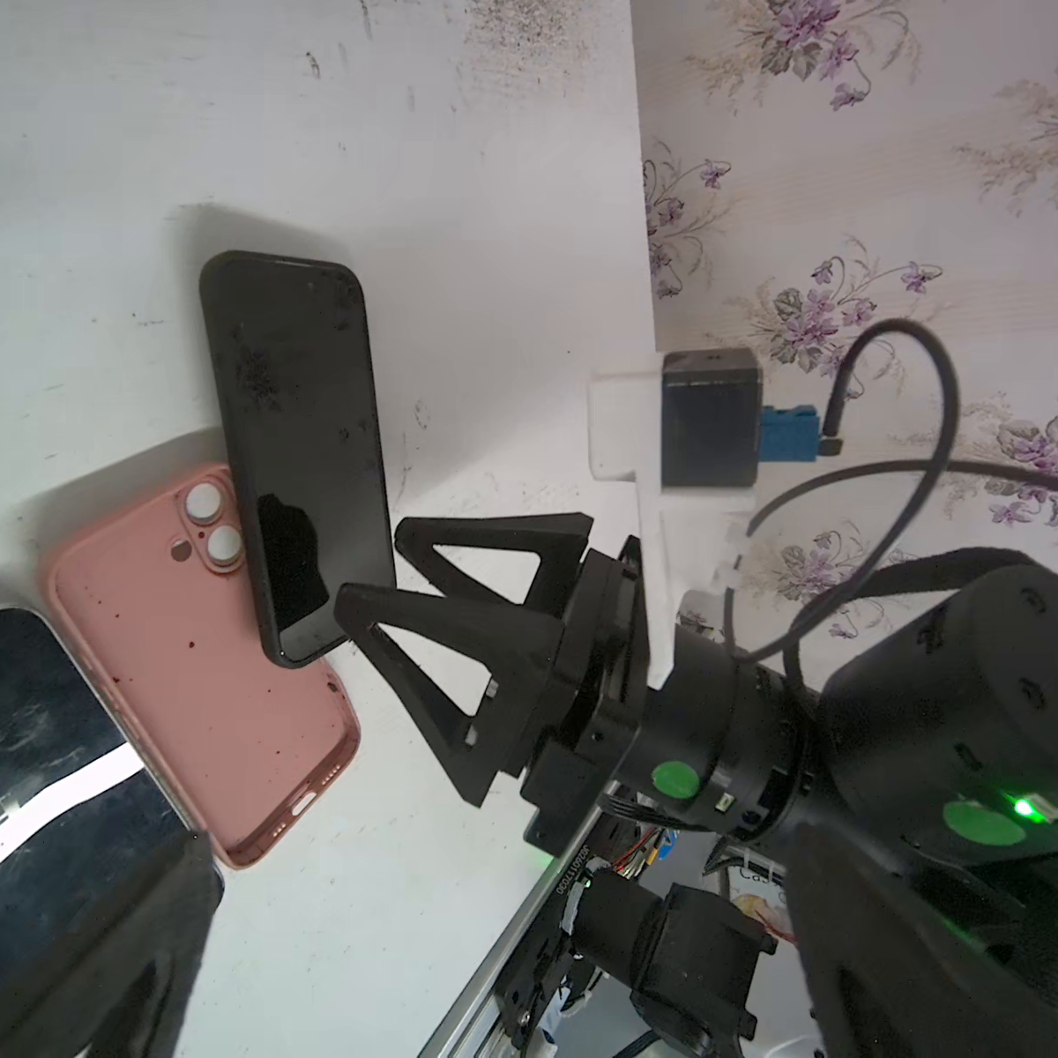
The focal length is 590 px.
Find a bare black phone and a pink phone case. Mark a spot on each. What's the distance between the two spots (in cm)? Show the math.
Bare black phone: pixel (285, 306), depth ≈ 24.0 cm
Pink phone case: pixel (244, 729), depth ≈ 25.2 cm
Offset across the image ≈ 16.5 cm
Depth offset = 25.2 - 24.0 = 1.2 cm
Straight-line distance = sqrt(offset across the image^2 + depth offset^2) = sqrt(16.5^2 + 1.2^2) = 16.5 cm
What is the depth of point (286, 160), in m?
0.243
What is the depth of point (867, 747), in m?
0.170
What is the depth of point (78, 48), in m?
0.187
